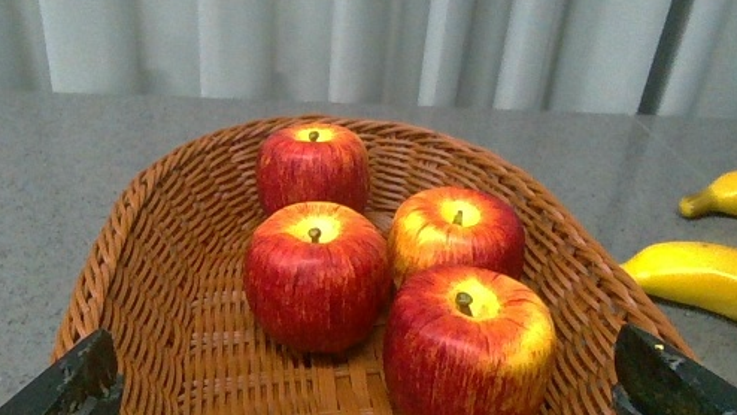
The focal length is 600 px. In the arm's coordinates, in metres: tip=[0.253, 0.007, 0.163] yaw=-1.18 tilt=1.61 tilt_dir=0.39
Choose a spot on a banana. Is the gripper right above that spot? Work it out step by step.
Banana: at (730, 282)
Going straight down, the gripper lands: below the image
Error right in the image ≈ 0.238 m
Error up in the image ≈ 0.198 m
Image right, in the arm's axes = (cos(yaw), sin(yaw)) = (cos(-1.18), sin(-1.18)) = (0.381, -0.925)
Image up, in the arm's axes = (-sin(yaw), cos(yaw)) = (0.925, 0.381)
Move = error right × image right + error up × image up = 0.238 × (0.381, -0.925) + 0.198 × (0.925, 0.381) = (0.274, -0.145) m
Goal = tip + move = (0.253, 0.007) + (0.274, -0.145) = (0.527, -0.138) m
Distance to move = √(0.274² + (-0.145)²) = 0.310 m
Lined up (within 0.02 m)? 0.310 ≥ 0.02, so no
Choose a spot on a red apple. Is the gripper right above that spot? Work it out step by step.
Red apple: at (309, 163)
Going straight down, the gripper lands: below the image
Error right in the image ≈ -0.002 m
Error up in the image ≈ 0.233 m
Image right, in the arm's axes = (cos(yaw), sin(yaw)) = (cos(-1.18), sin(-1.18)) = (0.381, -0.925)
Image up, in the arm's axes = (-sin(yaw), cos(yaw)) = (0.925, 0.381)
Move = error right × image right + error up × image up = -0.002 × (0.381, -0.925) + 0.233 × (0.925, 0.381) = (0.215, 0.091) m
Goal = tip + move = (0.253, 0.007) + (0.215, 0.091) = (0.468, 0.098) m
Distance to move = √(0.215² + 0.091²) = 0.233 m
Lined up (within 0.02 m)? 0.233 ≥ 0.02, so no
